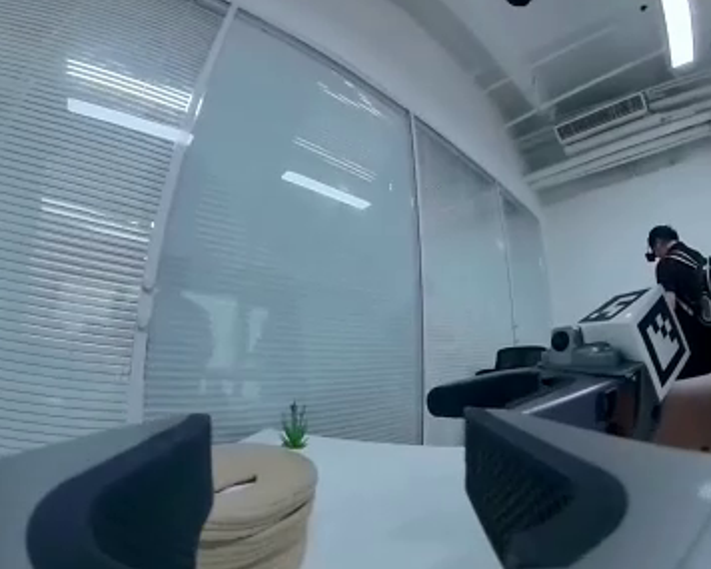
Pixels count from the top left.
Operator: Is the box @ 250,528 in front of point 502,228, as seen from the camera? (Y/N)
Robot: Y
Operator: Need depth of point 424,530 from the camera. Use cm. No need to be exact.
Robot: 35 cm
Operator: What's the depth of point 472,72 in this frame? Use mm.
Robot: 2361 mm
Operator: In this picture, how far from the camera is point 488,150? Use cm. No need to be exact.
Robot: 222 cm
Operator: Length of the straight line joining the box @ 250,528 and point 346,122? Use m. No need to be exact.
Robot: 1.37 m
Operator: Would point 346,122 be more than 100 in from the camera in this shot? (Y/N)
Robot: N
